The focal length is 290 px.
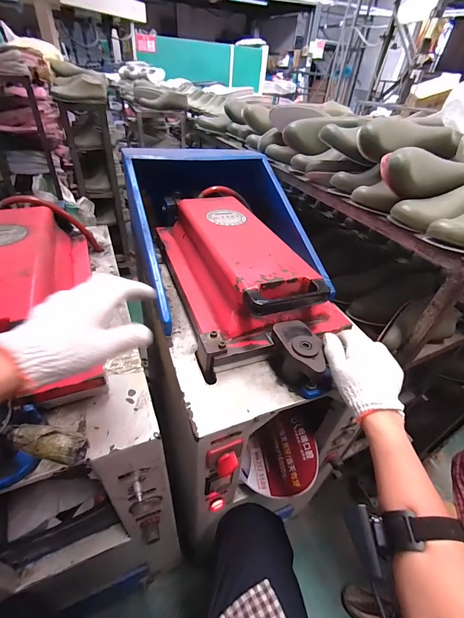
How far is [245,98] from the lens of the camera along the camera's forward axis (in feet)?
6.574

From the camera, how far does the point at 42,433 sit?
1.097 ft

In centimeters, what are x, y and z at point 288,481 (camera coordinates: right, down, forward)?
(12.5, 38.2, 64.8)

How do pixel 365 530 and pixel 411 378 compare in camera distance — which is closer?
pixel 365 530

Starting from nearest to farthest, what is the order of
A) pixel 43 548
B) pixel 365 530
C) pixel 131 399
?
pixel 365 530 < pixel 131 399 < pixel 43 548

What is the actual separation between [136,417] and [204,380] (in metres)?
0.118

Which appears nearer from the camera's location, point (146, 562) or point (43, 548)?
point (43, 548)

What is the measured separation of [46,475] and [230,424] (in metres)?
0.246

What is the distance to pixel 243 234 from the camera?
2.090ft

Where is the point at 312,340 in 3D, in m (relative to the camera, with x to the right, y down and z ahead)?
(0.133, 0.052, 0.485)

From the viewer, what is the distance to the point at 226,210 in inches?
28.30

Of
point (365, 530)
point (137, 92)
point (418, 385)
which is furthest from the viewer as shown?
point (137, 92)

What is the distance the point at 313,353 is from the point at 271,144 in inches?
27.57

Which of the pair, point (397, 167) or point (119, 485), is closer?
point (119, 485)

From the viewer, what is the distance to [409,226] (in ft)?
1.736

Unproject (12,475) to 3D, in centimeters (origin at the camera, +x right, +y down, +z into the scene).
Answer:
(-26.4, 20.1, 35.3)

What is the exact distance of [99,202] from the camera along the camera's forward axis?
1.801 meters

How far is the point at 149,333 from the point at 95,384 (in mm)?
172

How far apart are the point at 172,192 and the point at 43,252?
411 millimetres

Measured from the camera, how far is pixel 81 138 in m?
1.588

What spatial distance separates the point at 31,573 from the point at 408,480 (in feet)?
2.382

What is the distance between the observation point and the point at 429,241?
0.503 meters

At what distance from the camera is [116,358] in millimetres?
513
